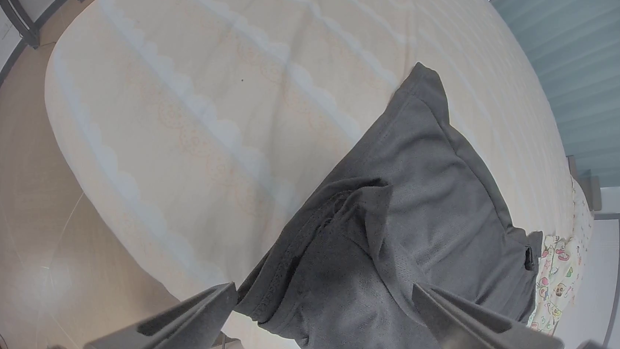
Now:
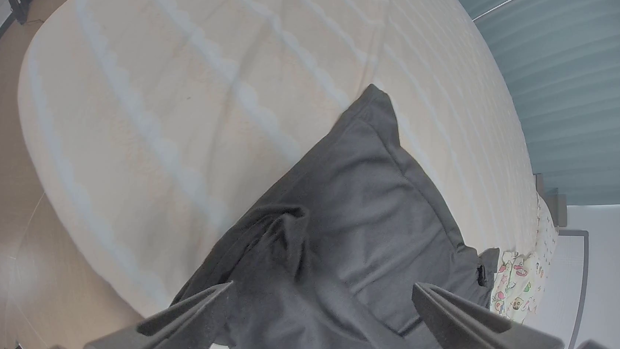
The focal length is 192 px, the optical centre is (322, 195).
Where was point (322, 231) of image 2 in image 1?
[389, 210]
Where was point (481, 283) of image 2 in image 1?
[528, 267]
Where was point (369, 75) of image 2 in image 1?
[412, 55]
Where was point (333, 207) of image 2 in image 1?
[398, 184]
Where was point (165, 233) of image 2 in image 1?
[226, 219]
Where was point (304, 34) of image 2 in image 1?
[344, 19]
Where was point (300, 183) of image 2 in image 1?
[365, 160]
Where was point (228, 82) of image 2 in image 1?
[281, 64]
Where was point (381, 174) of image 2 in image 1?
[437, 152]
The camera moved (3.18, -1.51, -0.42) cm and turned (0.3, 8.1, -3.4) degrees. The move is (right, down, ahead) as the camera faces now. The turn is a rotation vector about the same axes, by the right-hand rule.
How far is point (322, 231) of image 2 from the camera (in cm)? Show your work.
In image 1: (389, 210)
Lens distortion: small
Corrected for the turn = (389, 210) rotated by (-0.3, -8.1, 3.4) degrees = (359, 213)
Disparity in x = 359 − 322 = 37 px
Pixels from centre = 359 − 322 = 37 px
Depth = (focal length × move right − pixels from centre × move ahead) / disparity = (192 × 3.18 − 37 × (-0.42)) / 37 = (610.56 − (-15.54)) / 37 = 626.1 / 37 = 16.9 cm
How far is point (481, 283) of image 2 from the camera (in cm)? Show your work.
In image 1: (528, 267)
Lens distortion: too large to triangulate
Depth ≈ 31.6 cm
